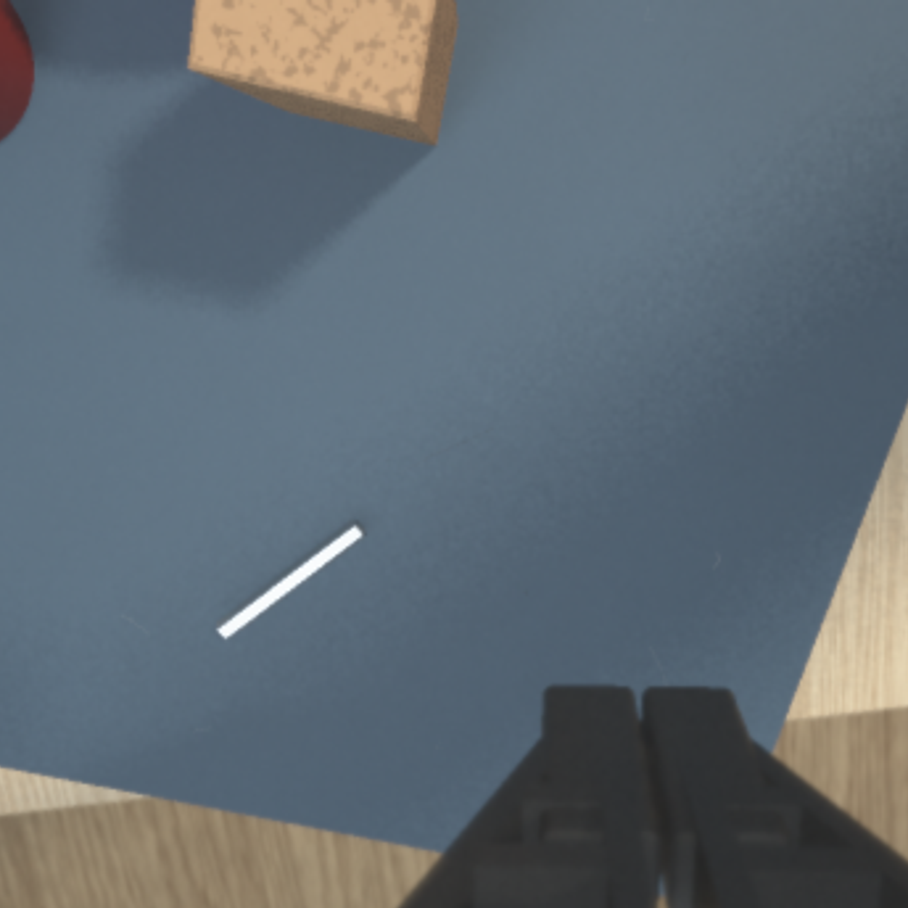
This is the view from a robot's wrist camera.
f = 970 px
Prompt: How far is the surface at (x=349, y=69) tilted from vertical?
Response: Approx. 90°

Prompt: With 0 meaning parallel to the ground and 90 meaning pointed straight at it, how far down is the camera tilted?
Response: Approx. 75°

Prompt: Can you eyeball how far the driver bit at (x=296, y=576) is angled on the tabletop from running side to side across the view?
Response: Approx. 38°

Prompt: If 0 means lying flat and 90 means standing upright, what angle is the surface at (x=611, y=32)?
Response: Approx. 0°

